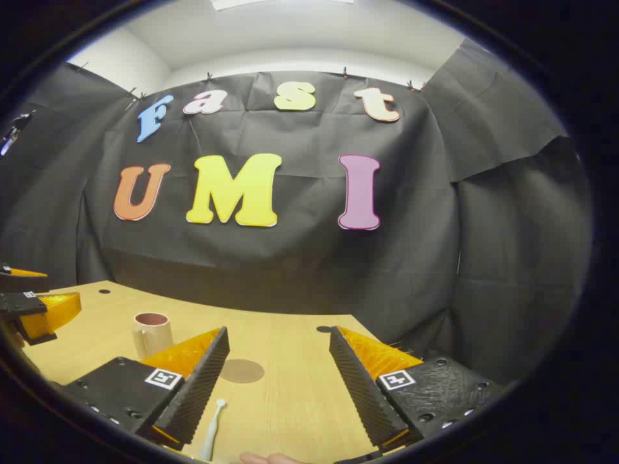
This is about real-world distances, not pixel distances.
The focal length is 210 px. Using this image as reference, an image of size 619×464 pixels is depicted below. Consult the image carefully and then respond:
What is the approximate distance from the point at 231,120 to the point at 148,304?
0.927m

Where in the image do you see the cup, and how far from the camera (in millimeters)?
(153, 332), 245 millimeters

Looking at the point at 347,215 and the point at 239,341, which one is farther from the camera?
the point at 347,215

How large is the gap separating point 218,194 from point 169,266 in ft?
1.232

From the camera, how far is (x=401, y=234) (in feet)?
2.249

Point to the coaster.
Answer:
[242, 370]

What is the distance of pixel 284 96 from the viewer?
756mm

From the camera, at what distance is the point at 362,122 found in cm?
73.4

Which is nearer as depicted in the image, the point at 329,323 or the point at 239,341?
the point at 239,341

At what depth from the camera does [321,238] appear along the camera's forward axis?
26.76 inches

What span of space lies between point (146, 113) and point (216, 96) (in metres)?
0.505

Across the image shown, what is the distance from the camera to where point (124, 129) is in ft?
2.369

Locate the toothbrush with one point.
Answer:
(211, 434)

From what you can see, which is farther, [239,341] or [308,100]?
[308,100]

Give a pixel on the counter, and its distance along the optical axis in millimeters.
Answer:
(294, 381), 291 millimeters

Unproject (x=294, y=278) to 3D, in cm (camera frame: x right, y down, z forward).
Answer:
(-4.9, 17.9, 69.2)

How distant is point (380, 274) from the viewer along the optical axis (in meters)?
0.686

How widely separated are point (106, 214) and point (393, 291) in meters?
1.382

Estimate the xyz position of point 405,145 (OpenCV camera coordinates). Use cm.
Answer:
(39.4, -38.6, 70.1)

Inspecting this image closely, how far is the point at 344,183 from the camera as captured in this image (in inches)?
26.85

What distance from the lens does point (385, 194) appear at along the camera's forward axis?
2.261ft
